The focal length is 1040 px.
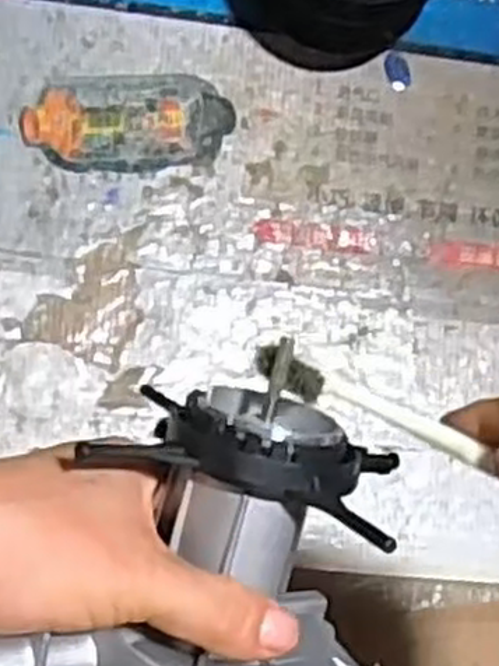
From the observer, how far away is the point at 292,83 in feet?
2.11

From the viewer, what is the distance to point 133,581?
11.57 inches

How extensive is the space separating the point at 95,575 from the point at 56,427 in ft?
1.02

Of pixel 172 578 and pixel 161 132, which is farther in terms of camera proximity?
pixel 161 132

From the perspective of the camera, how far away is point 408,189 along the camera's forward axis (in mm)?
647

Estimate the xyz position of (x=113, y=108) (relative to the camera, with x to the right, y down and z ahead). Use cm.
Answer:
(-8.0, -13.1, 63.0)

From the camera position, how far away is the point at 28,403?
59.2 cm

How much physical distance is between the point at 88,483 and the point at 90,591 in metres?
0.04

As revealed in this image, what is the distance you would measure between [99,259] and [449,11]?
26.5 cm

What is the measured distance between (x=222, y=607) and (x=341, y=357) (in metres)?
0.33

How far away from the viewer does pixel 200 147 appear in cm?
63.2

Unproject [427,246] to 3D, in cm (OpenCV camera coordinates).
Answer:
(10.8, -5.2, 64.3)

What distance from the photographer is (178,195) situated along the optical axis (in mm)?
625

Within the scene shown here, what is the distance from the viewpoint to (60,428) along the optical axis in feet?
1.95

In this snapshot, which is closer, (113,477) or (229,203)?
(113,477)

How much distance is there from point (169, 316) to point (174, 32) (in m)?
0.17

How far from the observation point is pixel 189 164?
629 millimetres

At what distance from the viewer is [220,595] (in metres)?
0.30

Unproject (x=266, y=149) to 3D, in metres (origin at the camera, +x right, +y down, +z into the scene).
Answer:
(0.010, -0.109, 0.637)

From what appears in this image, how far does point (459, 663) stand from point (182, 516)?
34.4 centimetres

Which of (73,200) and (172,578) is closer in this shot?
(172,578)
